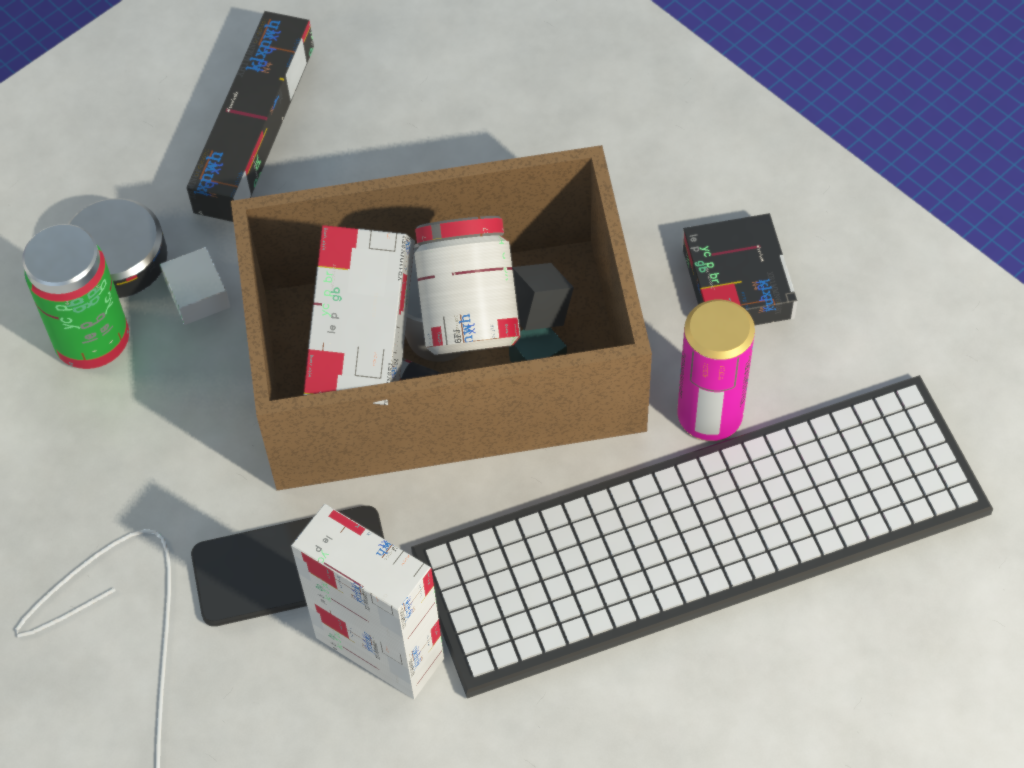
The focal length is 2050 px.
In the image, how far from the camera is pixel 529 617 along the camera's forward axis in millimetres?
1555

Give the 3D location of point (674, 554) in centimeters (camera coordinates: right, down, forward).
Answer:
(12.5, 13.1, 157.6)

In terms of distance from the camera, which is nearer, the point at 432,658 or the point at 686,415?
the point at 432,658

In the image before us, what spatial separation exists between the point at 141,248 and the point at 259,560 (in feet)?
0.98

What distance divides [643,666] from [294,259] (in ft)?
1.46

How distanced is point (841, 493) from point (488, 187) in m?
0.37

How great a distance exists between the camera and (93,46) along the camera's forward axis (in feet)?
6.14

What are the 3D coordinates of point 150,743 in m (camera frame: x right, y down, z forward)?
(-0.269, 0.267, 1.527)

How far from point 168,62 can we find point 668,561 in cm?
67.1

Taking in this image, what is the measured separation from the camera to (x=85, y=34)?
6.170 ft

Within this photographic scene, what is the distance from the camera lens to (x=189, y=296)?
5.572 feet

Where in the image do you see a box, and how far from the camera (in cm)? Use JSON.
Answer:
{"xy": [369, 600], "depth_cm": 142.1}

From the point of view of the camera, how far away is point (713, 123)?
1.81 m

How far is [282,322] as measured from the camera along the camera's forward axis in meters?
1.71

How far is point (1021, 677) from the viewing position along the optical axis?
1535 millimetres

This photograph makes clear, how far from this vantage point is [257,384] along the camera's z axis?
154.4 cm

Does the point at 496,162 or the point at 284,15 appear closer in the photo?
the point at 496,162

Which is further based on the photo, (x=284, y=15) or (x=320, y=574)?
(x=284, y=15)
